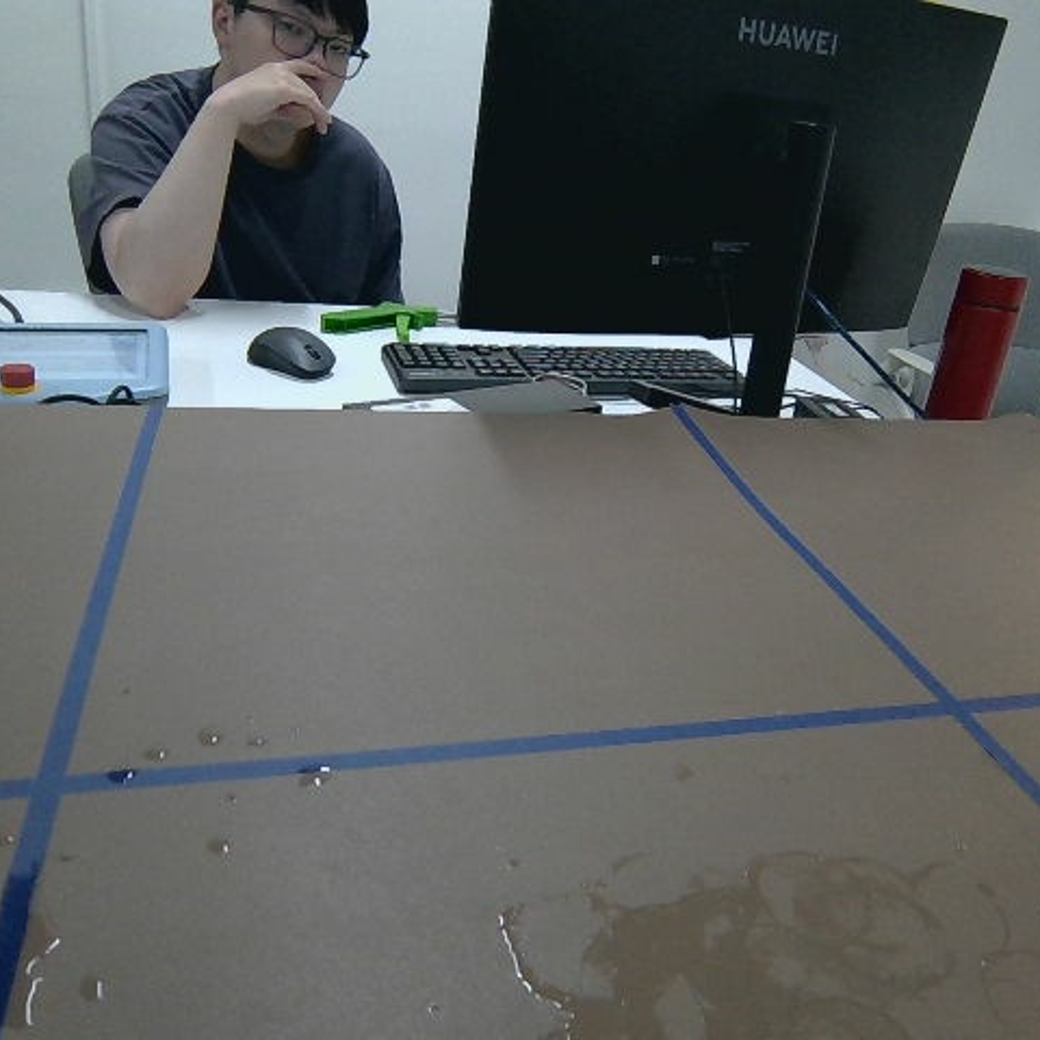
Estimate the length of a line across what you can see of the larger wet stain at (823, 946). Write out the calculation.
Physical size ≈ 18.0 cm
Edges: (508, 946), (1010, 946)
Apparent size = 1010 - 508 = 502 px
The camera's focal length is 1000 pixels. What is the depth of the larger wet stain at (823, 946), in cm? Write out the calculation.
Depth = focal length * physical size / apparent size = 1000 * 18.0 / 502 = 35.9 cm
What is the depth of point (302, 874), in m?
0.348
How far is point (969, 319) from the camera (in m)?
0.949
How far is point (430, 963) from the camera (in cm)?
32.2
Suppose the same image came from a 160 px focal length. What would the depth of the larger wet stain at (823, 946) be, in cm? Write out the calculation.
Depth = focal length * physical size / apparent size = 160 * 18.0 / 502 = 5.7 cm
